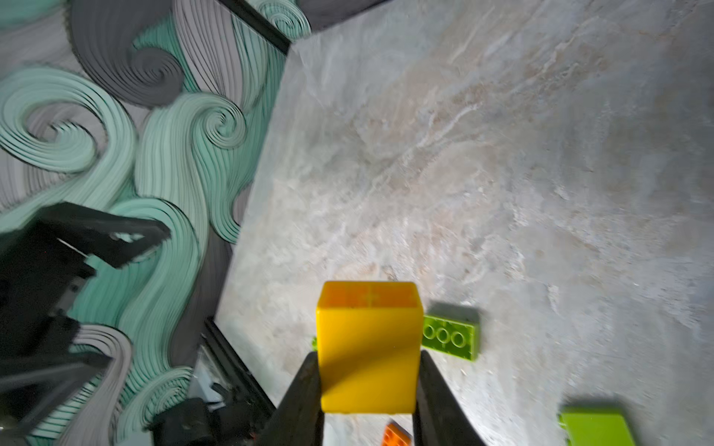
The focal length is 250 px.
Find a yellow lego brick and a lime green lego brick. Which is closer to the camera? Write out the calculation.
Yellow lego brick: at (370, 314), depth ≈ 7.5 cm
Lime green lego brick: at (450, 336), depth ≈ 26.2 cm
Comparison: 7.5 < 26.2
Answer: yellow lego brick
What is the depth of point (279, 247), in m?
0.49
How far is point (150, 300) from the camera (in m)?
0.59
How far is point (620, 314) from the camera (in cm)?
20.3
